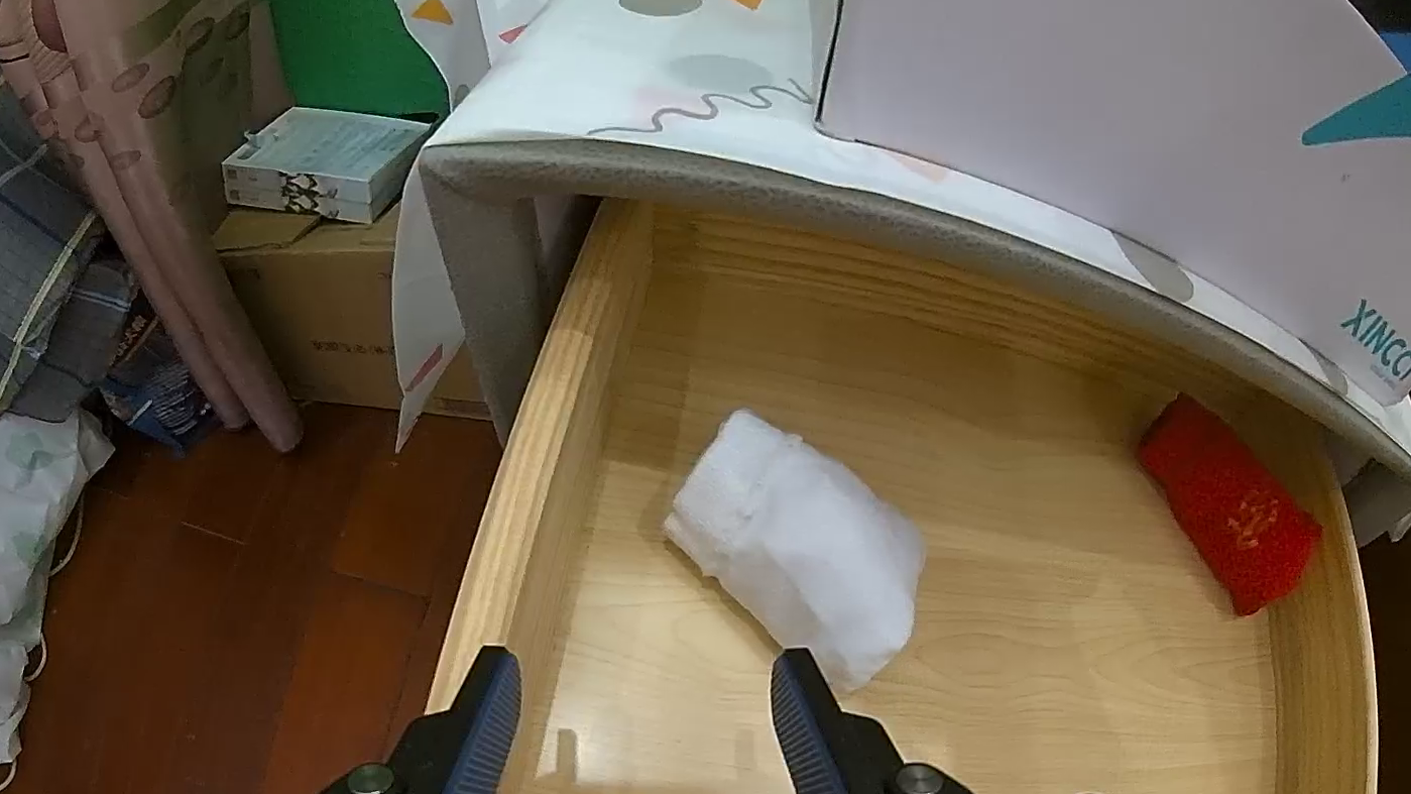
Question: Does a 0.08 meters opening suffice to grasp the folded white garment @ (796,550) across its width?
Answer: Yes.

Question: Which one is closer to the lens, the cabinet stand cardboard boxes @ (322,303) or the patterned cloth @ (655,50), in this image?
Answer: The patterned cloth.

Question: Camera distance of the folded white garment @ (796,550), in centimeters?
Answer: Approximately 19.0 centimeters.

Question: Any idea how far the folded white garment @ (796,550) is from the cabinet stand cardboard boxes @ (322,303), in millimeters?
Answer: Approximately 484 millimeters.

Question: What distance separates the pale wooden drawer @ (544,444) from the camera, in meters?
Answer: Approximately 0.168 meters.

